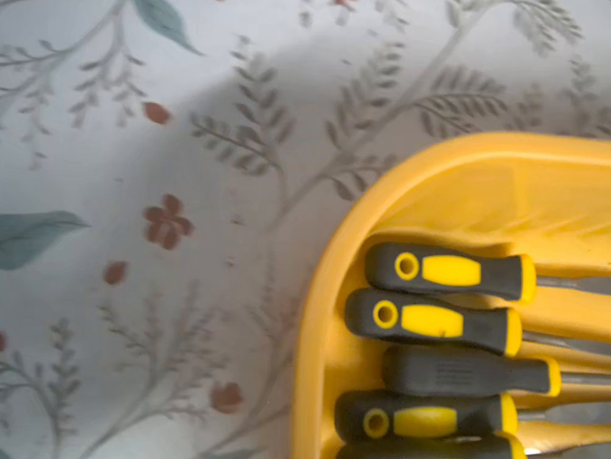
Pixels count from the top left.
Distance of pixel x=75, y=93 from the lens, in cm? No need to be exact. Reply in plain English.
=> Pixel x=75, y=93 has a depth from the camera of 14 centimetres.
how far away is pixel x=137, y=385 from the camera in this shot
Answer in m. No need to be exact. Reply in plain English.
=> Pixel x=137, y=385 is at a depth of 0.13 metres.
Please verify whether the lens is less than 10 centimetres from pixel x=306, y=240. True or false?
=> False.
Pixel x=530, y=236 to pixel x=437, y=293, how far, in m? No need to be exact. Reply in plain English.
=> Pixel x=530, y=236 and pixel x=437, y=293 are 0.04 metres apart.
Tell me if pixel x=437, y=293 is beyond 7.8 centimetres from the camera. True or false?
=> True.
